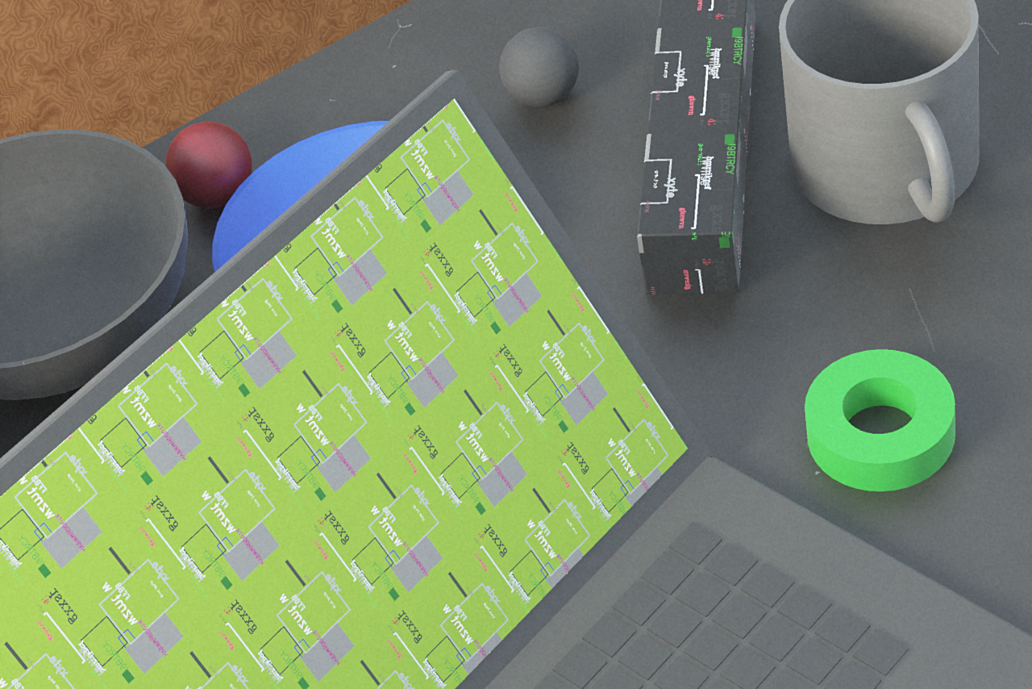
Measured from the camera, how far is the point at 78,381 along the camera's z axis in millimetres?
1134

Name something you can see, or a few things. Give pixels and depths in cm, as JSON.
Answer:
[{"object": "ball", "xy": [538, 67], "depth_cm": 122.9}]

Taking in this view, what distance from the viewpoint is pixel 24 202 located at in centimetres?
122.6

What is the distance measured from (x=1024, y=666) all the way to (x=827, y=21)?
0.35 meters

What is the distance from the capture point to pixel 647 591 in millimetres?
1033

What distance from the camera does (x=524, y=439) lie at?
1026mm

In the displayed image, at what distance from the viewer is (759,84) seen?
1.25 m

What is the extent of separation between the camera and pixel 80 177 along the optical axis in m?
1.22

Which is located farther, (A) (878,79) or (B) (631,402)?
(A) (878,79)

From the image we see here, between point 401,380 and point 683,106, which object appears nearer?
point 401,380

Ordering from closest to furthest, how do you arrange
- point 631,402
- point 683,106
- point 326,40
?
point 631,402 → point 683,106 → point 326,40

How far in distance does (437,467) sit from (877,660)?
0.631 ft

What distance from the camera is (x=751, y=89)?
124.4 centimetres

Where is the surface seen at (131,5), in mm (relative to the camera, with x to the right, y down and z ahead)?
(-245, -216, 1584)

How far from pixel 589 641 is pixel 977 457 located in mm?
191

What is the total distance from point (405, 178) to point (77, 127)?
2.191 ft

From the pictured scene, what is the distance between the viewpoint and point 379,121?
123.5cm

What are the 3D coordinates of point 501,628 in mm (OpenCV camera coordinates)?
(-6, 116, 1018)
